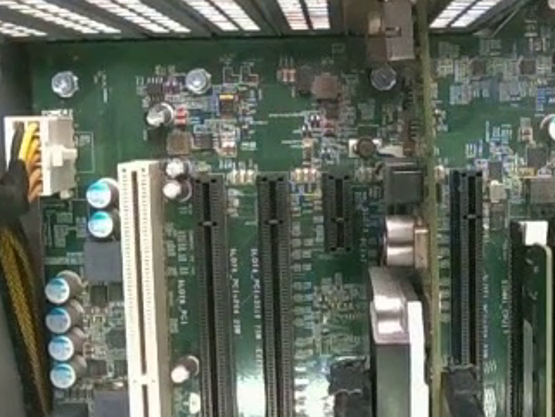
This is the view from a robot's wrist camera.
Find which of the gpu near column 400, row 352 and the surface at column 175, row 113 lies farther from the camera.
The surface at column 175, row 113
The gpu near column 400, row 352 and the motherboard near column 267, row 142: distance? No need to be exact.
Approx. 4 inches
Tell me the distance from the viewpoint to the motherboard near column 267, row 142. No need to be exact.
Approx. 9 inches
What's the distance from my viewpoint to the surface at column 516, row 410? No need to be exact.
Approx. 9 inches
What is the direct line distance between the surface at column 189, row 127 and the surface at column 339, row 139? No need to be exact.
Approx. 2 inches
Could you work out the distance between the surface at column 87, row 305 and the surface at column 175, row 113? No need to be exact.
Approx. 3 inches
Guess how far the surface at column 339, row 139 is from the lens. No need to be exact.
Approx. 9 inches
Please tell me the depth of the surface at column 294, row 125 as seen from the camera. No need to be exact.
Approx. 9 inches
